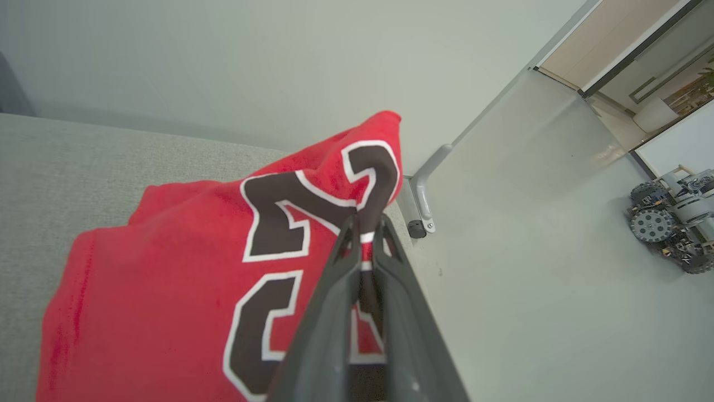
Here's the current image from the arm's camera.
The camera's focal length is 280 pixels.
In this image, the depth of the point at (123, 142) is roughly 26.8 centimetres.
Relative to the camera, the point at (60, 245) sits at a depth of 19.6 centimetres.
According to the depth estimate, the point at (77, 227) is 20.7 centimetres from the camera.
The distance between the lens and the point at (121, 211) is 22.9 centimetres.
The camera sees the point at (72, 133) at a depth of 25.1 centimetres.
